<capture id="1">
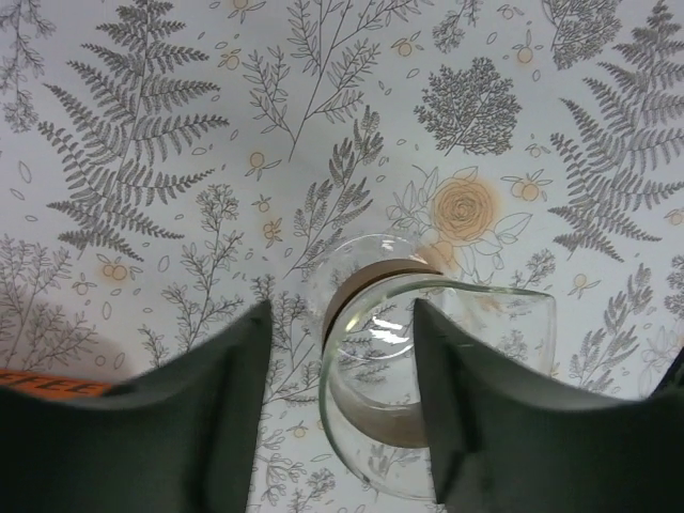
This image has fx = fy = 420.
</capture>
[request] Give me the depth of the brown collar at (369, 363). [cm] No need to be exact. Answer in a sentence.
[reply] The brown collar at (369, 363) appears at a camera distance of 26 centimetres.
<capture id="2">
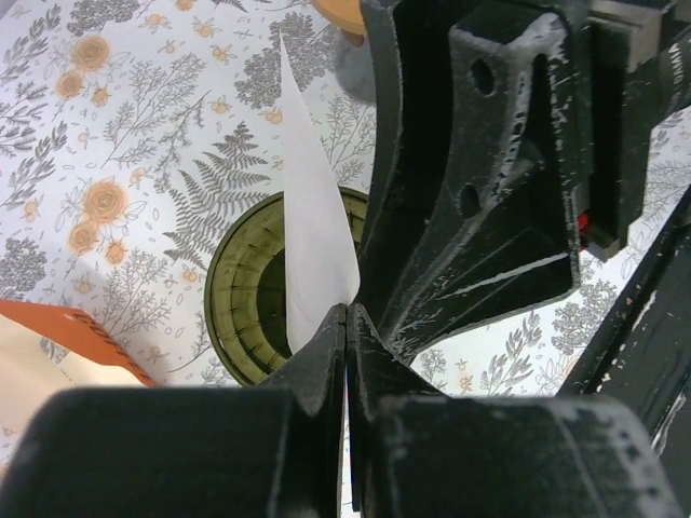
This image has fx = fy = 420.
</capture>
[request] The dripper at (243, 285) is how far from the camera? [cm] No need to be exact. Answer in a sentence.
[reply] The scene depth at the dripper at (243, 285) is 21 centimetres.
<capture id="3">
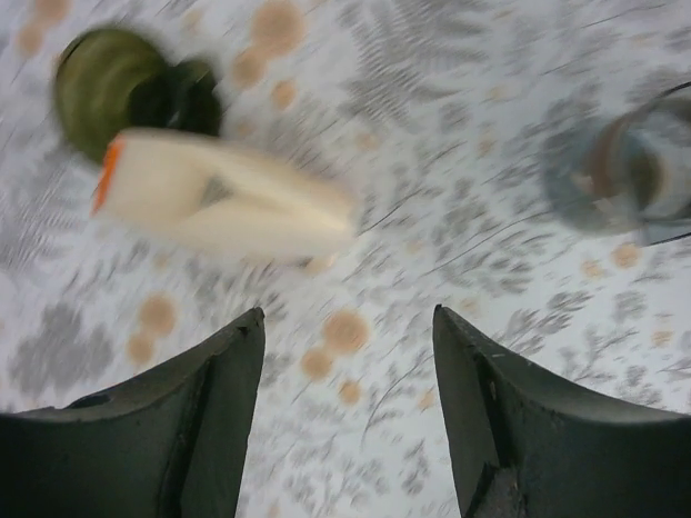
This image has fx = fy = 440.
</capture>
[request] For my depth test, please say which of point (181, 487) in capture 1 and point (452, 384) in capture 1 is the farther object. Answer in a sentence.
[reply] Between point (181, 487) in capture 1 and point (452, 384) in capture 1, the one lying at greater depth is point (452, 384) in capture 1.
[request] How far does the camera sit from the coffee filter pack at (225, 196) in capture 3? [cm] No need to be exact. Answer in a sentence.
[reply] The estimated depth of the coffee filter pack at (225, 196) in capture 3 from the camera is 29 centimetres.
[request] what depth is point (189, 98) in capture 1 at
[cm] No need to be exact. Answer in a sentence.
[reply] The range from the camera to point (189, 98) in capture 1 is 24 centimetres.
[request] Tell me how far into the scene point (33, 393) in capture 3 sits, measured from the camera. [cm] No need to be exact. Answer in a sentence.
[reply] Along the camera's viewing axis, point (33, 393) in capture 3 is 46 centimetres out.
